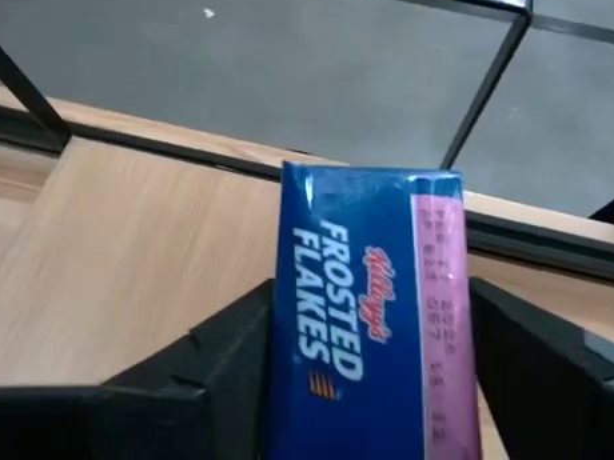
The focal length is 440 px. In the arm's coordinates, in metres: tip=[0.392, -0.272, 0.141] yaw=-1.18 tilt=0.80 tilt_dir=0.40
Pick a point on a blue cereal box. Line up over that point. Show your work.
Blue cereal box: pixel (377, 328)
Spot straight below the gripper: (378, 295)
Offset right in the picture ~ -0.002 m
Offset up in the picture ~ -0.013 m
Picture right, in the arm's axes = (cos(yaw), sin(yaw)) = (cos(-1.18), sin(-1.18)) = (0.381, -0.925)
Picture up, in the arm's axes = (-sin(yaw), cos(yaw)) = (0.925, 0.381)
Move = offset right * picture right + offset up * picture up = -0.002 * (0.381, -0.925) + (-0.013) * (0.925, 0.381) = (-0.013, -0.003) m
Target = tip + move = (0.392, -0.272) + (-0.013, -0.003) = (0.379, -0.275) m
Length of the move = sqrt((-0.013)**2 + (-0.003)**2) = 0.013 m
Lined up before the move (within 0.02 m)? 0.013 < 0.02, so yes
